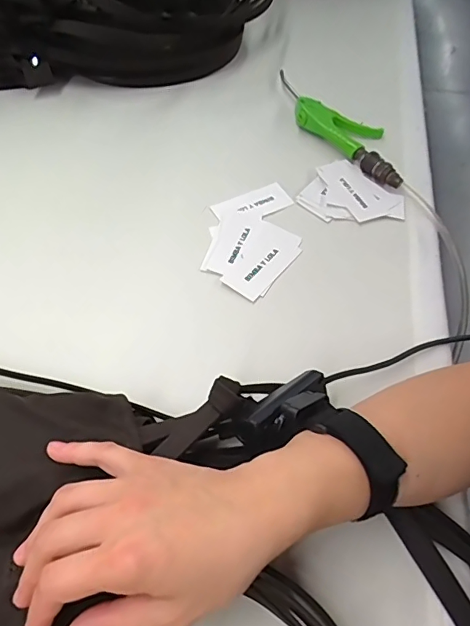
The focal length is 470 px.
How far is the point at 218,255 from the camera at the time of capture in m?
0.460

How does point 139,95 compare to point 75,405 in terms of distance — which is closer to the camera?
point 75,405

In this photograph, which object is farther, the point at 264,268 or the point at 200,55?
the point at 200,55

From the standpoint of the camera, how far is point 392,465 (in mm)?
262

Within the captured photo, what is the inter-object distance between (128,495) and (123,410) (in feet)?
0.278

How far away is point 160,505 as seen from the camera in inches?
9.31

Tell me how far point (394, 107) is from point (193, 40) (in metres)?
0.311

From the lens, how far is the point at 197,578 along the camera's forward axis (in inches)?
8.89

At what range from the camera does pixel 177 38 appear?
0.628 metres

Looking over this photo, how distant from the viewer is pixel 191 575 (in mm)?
225

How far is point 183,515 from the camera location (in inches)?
9.20

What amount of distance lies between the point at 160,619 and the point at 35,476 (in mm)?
113

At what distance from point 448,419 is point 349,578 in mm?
119

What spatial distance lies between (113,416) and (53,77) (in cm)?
52.8

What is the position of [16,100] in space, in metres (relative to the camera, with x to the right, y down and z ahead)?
(-0.309, -0.301, 0.659)

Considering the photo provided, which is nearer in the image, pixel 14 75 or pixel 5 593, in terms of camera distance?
pixel 5 593

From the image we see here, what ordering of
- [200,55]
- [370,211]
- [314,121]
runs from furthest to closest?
[200,55], [314,121], [370,211]

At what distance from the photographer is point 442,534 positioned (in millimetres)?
296

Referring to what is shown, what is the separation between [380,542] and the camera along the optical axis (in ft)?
0.981

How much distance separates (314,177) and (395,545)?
1.286 feet

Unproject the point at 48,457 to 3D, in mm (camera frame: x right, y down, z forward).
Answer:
(-116, 90, 290)

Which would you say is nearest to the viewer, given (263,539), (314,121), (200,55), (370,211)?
(263,539)

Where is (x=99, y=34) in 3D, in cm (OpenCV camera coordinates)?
(-17.3, -35.6, 59.5)
